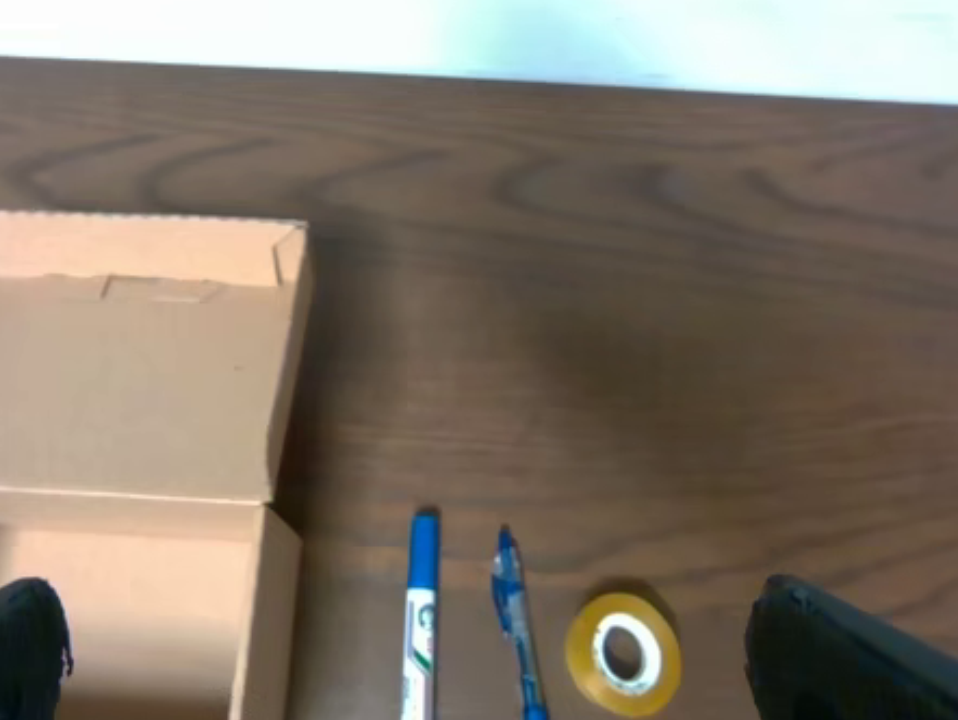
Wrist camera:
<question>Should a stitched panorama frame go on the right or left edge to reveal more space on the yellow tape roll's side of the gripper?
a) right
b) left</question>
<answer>a</answer>
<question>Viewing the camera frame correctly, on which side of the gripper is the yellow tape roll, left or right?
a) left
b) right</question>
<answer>b</answer>
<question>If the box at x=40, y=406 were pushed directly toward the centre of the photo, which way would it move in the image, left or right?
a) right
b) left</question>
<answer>a</answer>
